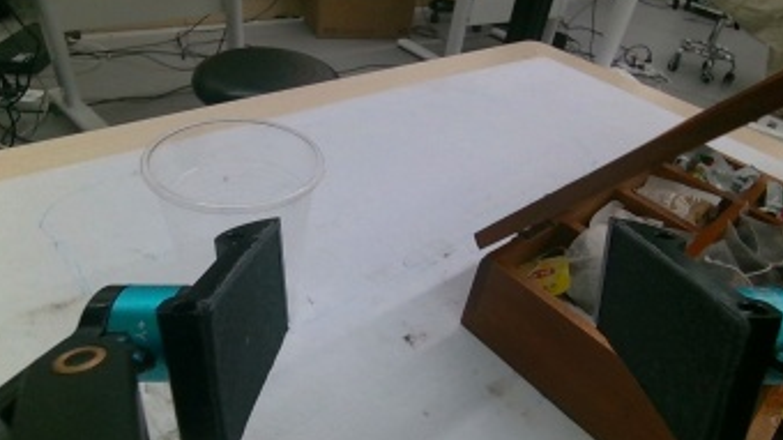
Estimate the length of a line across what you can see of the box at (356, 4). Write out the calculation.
True size ≈ 55.9 cm
Edges: (305, 4), (413, 4)
Apparent size = 413 − 305 = 108 px
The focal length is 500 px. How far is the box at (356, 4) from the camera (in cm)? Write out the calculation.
Distance = focal length × true size ÷ apparent size = 500 × 55.9 ÷ 108 = 258.8 cm
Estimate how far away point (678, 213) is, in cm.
31.0
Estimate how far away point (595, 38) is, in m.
2.896
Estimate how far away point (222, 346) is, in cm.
7.6
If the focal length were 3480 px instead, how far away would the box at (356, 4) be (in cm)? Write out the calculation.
Distance = focal length × true size ÷ apparent size = 3480 × 55.9 ÷ 108 = 1801.2 cm
